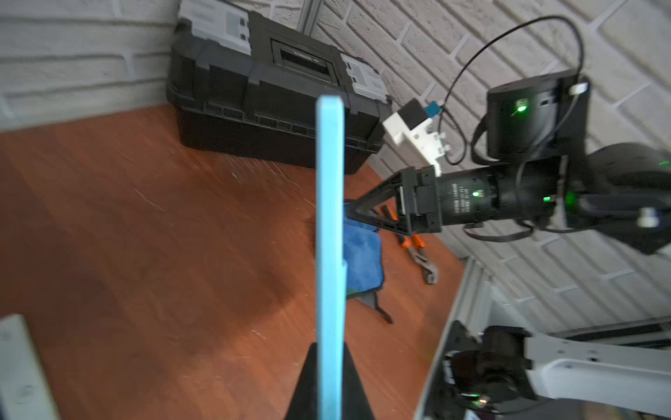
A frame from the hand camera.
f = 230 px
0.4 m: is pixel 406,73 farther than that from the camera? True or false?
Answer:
True.
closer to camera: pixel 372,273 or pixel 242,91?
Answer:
Pixel 242,91.
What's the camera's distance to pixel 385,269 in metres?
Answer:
0.499 m.
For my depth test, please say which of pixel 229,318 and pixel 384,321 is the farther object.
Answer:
Pixel 384,321.
